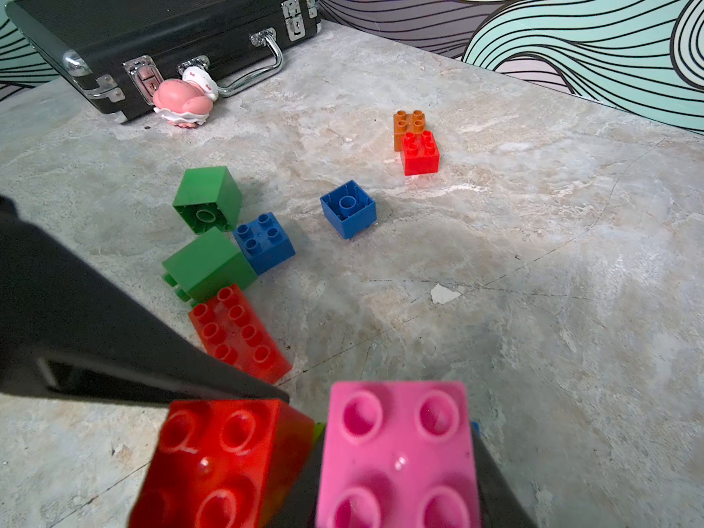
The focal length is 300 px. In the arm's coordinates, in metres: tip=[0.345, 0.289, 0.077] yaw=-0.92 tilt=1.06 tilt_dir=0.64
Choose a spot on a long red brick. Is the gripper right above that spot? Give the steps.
Long red brick: pixel (236, 338)
Where the gripper would land: (393, 430)
Error right in the image ≈ -0.094 m
Error up in the image ≈ 0.053 m
Image right, in the arm's axes = (cos(yaw), sin(yaw)) = (cos(-0.92), sin(-0.92)) = (0.606, -0.796)
Image up, in the arm's axes = (-sin(yaw), cos(yaw)) = (0.796, 0.606)
Move = error right * image right + error up * image up = -0.094 * (0.606, -0.796) + 0.053 * (0.796, 0.606) = (-0.015, 0.107) m
Target = tip + move = (0.345, 0.289) + (-0.015, 0.107) = (0.330, 0.396) m
Distance to move = sqrt((-0.015)^2 + 0.107^2) = 0.108 m
Lined up (within 0.02 m)? 0.108 >= 0.02, so no
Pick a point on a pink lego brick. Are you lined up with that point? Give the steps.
Pink lego brick: pixel (399, 457)
Where the gripper would land: (393, 430)
Error right in the image ≈ 0.000 m
Error up in the image ≈ -0.009 m
Image right, in the arm's axes = (cos(yaw), sin(yaw)) = (cos(-0.92), sin(-0.92)) = (0.606, -0.796)
Image up, in the arm's axes = (-sin(yaw), cos(yaw)) = (0.796, 0.606)
Move = error right * image right + error up * image up = 0.000 * (0.606, -0.796) + (-0.009) * (0.796, 0.606) = (-0.007, -0.005) m
Target = tip + move = (0.345, 0.289) + (-0.007, -0.005) = (0.338, 0.284) m
Distance to move = sqrt((-0.007)^2 + (-0.005)^2) = 0.009 m
Lined up (within 0.02 m)? 0.009 < 0.02, so yes
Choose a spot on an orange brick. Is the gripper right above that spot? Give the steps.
Orange brick: pixel (408, 123)
Where the gripper would land: (393, 430)
Error right in the image ≈ 0.014 m
Error up in the image ≈ 0.265 m
Image right, in the arm's axes = (cos(yaw), sin(yaw)) = (cos(-0.92), sin(-0.92)) = (0.606, -0.796)
Image up, in the arm's axes = (-sin(yaw), cos(yaw)) = (0.796, 0.606)
Move = error right * image right + error up * image up = 0.014 * (0.606, -0.796) + 0.265 * (0.796, 0.606) = (0.219, 0.149) m
Target = tip + move = (0.345, 0.289) + (0.219, 0.149) = (0.564, 0.438) m
Distance to move = sqrt(0.219^2 + 0.149^2) = 0.265 m
Lined up (within 0.02 m)? 0.265 >= 0.02, so no
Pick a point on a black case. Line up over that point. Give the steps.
Black case: pixel (167, 37)
Where the gripper would land: (393, 430)
Error right in the image ≈ -0.246 m
Error up in the image ≈ 0.349 m
Image right, in the arm's axes = (cos(yaw), sin(yaw)) = (cos(-0.92), sin(-0.92)) = (0.606, -0.796)
Image up, in the arm's axes = (-sin(yaw), cos(yaw)) = (0.796, 0.606)
Move = error right * image right + error up * image up = -0.246 * (0.606, -0.796) + 0.349 * (0.796, 0.606) = (0.129, 0.407) m
Target = tip + move = (0.345, 0.289) + (0.129, 0.407) = (0.474, 0.696) m
Distance to move = sqrt(0.129^2 + 0.407^2) = 0.427 m
Lined up to begin with (within 0.02 m)? 0.427 >= 0.02, so no
